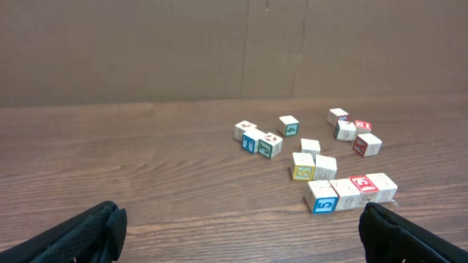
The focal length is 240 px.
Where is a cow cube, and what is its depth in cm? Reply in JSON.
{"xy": [320, 196], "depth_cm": 29.9}
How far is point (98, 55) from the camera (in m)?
0.538
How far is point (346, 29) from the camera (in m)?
0.600
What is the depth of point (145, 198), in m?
0.322
